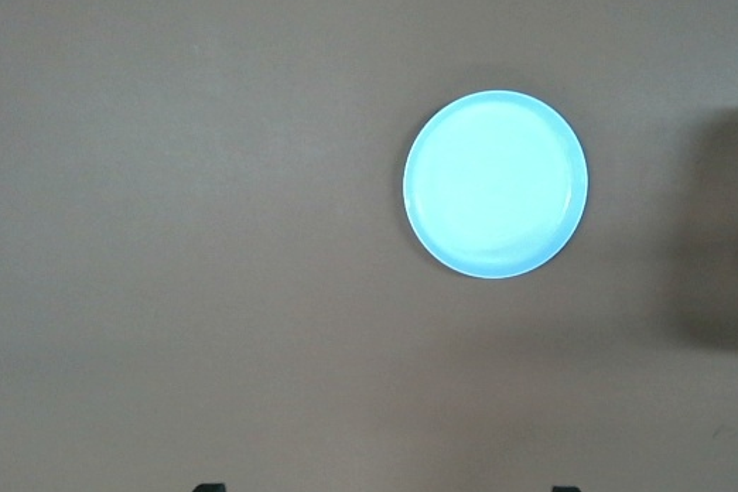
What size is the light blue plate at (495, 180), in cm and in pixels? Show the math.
Physical size ≈ 18.6 cm
Edges: (496, 91), (496, 277)
Size in the image = 277 - 91 = 186 px
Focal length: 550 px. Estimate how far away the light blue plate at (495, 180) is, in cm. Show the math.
Distance = focal length × physical size / size in the image = 550 × 18.6 / 186 = 55.0 cm
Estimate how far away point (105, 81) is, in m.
0.548
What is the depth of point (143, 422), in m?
0.626
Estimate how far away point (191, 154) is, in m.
0.564
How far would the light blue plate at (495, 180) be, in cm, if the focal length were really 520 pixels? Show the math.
Distance = focal length × physical size / size in the image = 520 × 18.6 / 186 = 52.0 cm
